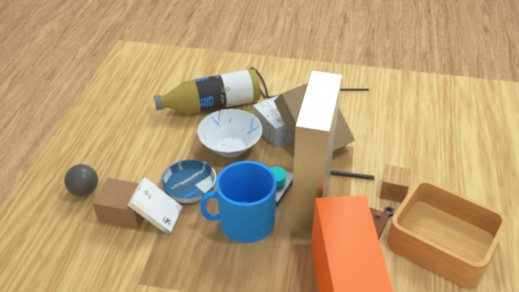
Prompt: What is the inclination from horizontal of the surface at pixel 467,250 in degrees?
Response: 0

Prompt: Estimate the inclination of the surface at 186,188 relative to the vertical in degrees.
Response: 90

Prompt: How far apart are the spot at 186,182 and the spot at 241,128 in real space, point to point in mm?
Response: 162

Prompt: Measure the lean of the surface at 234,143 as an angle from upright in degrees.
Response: 90

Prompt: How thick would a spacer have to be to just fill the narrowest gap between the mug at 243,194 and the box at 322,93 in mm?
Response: 28

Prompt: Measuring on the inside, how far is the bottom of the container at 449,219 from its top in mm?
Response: 47

